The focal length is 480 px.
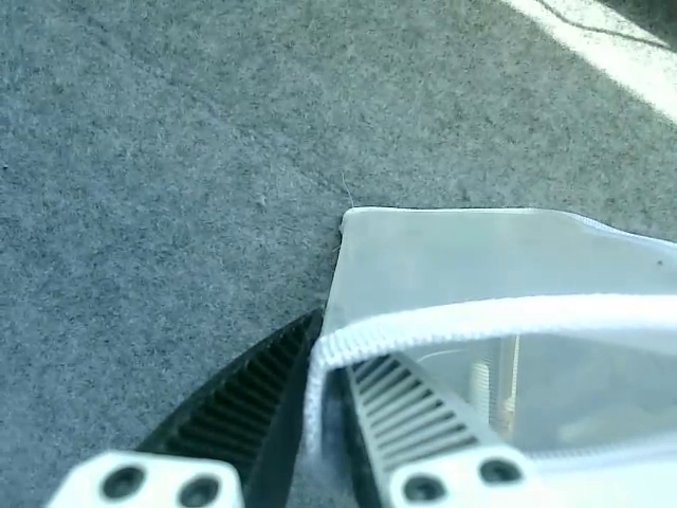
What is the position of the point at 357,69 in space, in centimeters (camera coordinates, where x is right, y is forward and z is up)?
(1.2, 30.6, 11.8)

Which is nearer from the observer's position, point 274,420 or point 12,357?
point 274,420

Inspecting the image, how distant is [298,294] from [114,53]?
195 mm

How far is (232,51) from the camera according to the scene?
307 millimetres

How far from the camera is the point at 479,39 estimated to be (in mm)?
308

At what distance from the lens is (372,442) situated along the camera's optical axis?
3.40 inches

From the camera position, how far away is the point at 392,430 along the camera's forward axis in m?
0.089

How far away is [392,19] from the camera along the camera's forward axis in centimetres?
30.9

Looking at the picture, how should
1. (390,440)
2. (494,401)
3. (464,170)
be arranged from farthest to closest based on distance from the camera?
1. (464,170)
2. (494,401)
3. (390,440)

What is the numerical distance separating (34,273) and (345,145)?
0.207m

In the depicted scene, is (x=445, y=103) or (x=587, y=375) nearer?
(x=587, y=375)

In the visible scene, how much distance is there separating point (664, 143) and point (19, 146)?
0.405 meters

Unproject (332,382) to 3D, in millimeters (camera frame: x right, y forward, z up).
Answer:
(-1, 110, -30)

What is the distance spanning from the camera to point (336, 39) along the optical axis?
308mm

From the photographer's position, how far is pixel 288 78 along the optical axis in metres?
0.306

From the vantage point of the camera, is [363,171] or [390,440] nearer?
[390,440]

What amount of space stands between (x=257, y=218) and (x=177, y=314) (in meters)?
0.076

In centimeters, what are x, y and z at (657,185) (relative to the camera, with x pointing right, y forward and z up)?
(19.8, 29.7, 4.2)

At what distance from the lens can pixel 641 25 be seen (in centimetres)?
30.8

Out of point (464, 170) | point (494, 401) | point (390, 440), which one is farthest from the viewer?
point (464, 170)

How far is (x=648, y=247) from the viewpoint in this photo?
0.941 feet

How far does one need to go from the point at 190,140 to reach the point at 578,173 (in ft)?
0.796

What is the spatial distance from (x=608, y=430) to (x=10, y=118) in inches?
16.00
